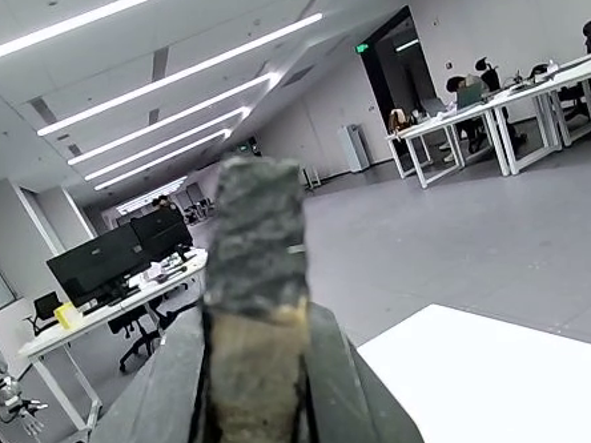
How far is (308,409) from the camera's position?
0.06 meters

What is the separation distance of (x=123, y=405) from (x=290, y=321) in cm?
3.1

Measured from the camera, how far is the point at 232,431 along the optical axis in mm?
68

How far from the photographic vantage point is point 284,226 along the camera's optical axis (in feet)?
0.22

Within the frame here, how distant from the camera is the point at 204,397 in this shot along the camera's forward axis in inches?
2.40

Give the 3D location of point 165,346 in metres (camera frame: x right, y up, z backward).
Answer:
(-0.023, -0.022, -0.069)

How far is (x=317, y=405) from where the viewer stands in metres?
0.06

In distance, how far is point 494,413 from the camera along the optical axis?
0.46 meters

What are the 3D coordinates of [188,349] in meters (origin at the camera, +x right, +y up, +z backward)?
(-0.019, -0.022, -0.067)

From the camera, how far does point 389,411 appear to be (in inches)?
2.43

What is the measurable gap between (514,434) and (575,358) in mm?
141

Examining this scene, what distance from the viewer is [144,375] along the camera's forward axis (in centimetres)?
6.4

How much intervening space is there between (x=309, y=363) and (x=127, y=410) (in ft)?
0.10

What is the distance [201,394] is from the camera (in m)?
0.06

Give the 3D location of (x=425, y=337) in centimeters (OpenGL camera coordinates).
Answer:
(21.5, -19.3, -67.0)
